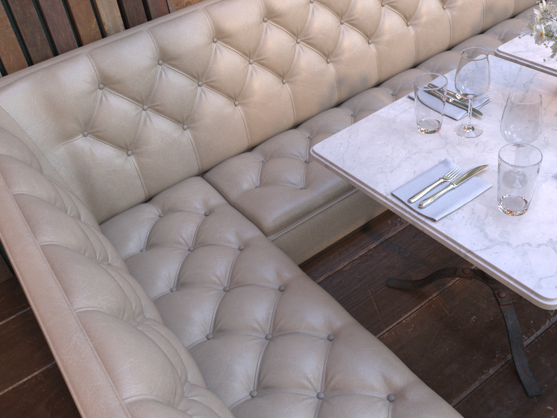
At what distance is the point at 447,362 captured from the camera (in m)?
1.91

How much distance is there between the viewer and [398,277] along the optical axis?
220 centimetres

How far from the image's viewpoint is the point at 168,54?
2132 millimetres

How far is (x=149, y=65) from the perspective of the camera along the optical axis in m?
2.09

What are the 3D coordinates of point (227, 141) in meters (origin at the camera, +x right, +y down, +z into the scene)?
(-0.21, -0.27, 2.33)

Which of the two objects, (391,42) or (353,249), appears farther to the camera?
(391,42)

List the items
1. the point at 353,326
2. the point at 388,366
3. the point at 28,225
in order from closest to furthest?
the point at 28,225 < the point at 388,366 < the point at 353,326

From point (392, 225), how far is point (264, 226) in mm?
618

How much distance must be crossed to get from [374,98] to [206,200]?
909mm

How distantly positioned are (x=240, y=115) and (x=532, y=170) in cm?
130

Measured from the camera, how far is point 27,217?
1.34 metres

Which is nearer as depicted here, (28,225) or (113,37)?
(28,225)

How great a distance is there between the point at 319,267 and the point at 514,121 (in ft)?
3.58

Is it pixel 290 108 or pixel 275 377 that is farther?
pixel 290 108

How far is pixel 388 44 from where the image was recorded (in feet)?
8.61

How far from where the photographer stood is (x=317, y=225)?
218 centimetres

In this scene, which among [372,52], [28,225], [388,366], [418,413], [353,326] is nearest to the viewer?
[28,225]

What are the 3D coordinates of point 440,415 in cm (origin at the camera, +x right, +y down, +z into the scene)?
(38, 49, 144)

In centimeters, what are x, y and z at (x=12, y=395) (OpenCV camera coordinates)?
(-90, 63, 202)

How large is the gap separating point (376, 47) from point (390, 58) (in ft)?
0.29

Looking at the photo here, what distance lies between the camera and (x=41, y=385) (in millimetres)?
2031

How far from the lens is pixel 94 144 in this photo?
2.08 metres

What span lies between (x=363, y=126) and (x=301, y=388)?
2.53 feet
